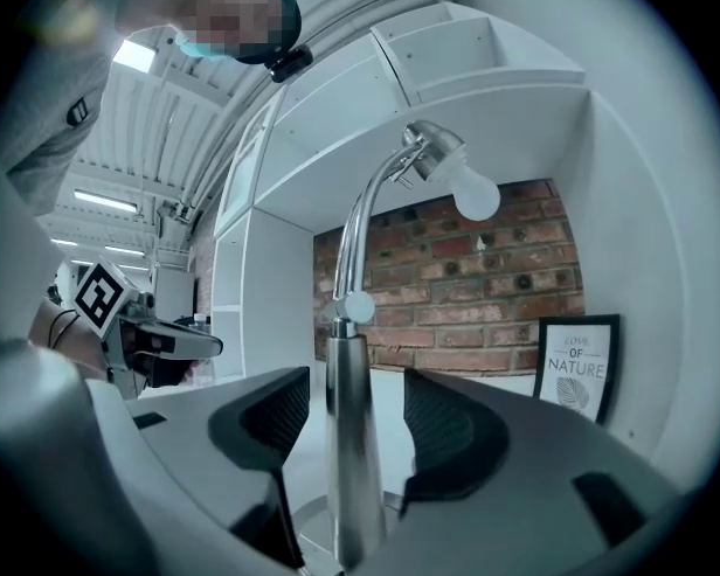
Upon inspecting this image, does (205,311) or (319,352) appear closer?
(319,352)

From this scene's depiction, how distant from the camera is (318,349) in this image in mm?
622

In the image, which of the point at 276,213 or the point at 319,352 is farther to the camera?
the point at 319,352

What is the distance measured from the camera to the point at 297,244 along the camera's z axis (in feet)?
1.659

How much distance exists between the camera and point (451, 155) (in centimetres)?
13.1

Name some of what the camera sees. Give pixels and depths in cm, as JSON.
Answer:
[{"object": "white bulb", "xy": [476, 198], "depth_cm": 14.9}]

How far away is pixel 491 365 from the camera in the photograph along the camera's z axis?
345 mm

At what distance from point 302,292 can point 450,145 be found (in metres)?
0.482

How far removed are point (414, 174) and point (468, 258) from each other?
23.8cm

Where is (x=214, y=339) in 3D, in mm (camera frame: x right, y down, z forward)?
(-186, 67, 184)

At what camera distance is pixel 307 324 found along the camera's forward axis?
1.682 ft

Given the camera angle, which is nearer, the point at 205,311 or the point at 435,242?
the point at 435,242

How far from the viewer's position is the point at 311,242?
1.832ft

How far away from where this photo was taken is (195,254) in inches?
85.32

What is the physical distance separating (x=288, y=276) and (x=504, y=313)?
558 mm

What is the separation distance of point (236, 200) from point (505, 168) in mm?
672

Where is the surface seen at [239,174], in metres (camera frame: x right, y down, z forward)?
(-0.433, -0.406, 0.491)

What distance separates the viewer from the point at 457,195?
162mm
